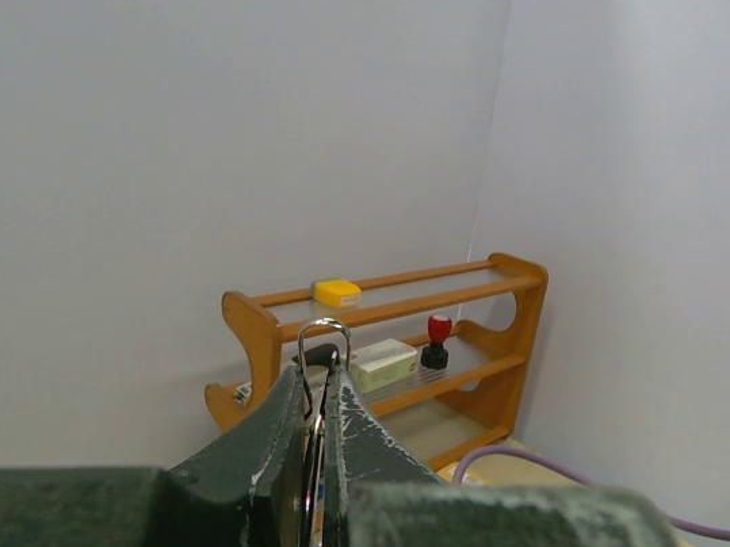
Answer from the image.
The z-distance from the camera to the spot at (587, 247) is 82.7 cm.
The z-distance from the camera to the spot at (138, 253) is 60.3 cm.
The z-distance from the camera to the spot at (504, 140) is 92.4 cm.
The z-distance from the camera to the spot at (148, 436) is 66.9 cm.
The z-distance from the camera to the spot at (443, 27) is 80.8 cm.
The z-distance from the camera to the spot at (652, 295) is 76.1 cm.
